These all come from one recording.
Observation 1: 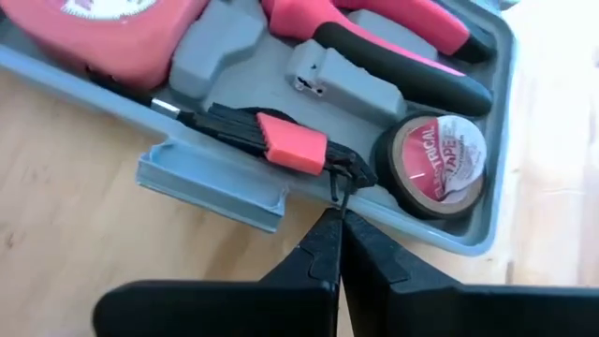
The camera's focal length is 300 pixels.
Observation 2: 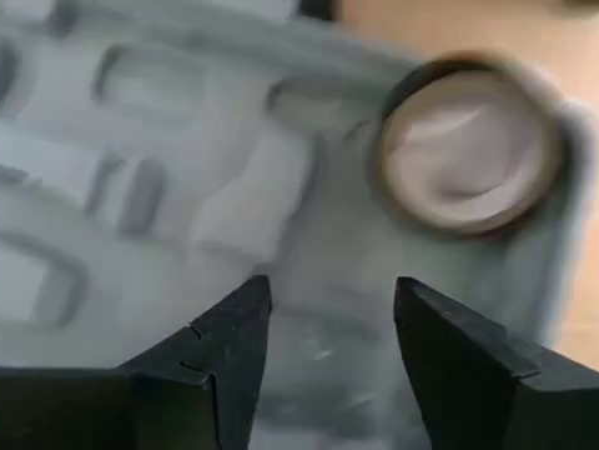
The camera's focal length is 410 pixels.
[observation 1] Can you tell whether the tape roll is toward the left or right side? Right.
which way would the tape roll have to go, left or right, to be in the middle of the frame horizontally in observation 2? Left.
